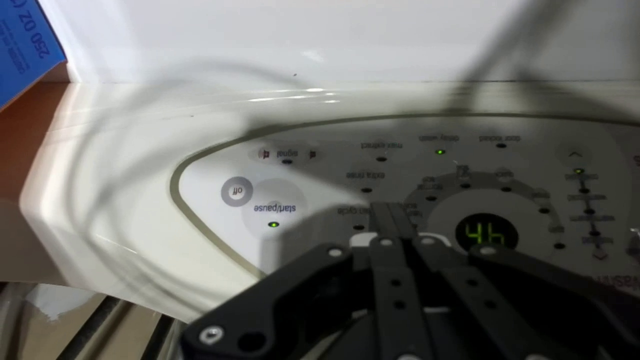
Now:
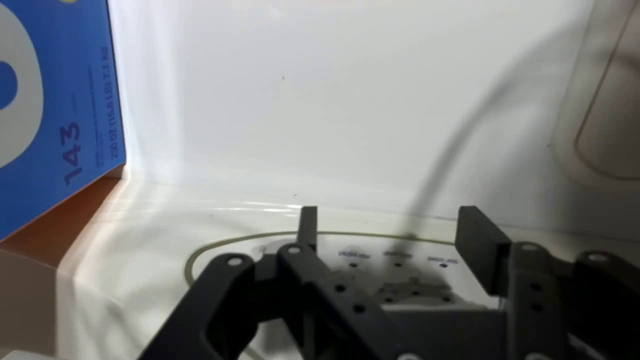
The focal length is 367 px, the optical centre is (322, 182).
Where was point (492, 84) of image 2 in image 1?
out of view
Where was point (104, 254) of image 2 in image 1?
[69, 182]
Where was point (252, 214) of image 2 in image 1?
[244, 107]
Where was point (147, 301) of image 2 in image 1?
[132, 233]
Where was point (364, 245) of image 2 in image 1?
[394, 131]
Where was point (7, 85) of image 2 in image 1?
out of view
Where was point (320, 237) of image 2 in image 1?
[335, 127]
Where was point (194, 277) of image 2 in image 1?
[183, 197]
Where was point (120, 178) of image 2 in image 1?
[68, 81]
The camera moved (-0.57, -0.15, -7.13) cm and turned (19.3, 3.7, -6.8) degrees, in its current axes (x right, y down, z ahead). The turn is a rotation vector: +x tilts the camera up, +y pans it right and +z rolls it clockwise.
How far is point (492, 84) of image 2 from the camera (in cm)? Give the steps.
In image 1: out of view, so can't triangulate
Depth by eye ≈ 27.9 cm
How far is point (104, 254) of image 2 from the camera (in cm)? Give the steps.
In image 1: (69, 182)
Lens distortion: small
Corrected for the turn = (69, 182) rotated by (-19.3, -3.7, 6.8) degrees = (14, 278)
Parallax in x = 14 − 104 = -90 px
Pixels from centre = 14 − 322 = -308 px
Depth = (focal length × move right − pixels from centre × move ahead) ÷ parallax = (367 × (-0.57) − (-308) × (-7.13)) ÷ (-90) = (-209.19 − 2196.04) ÷ (-90) = -2405.23 ÷ (-90) = 26.7 cm
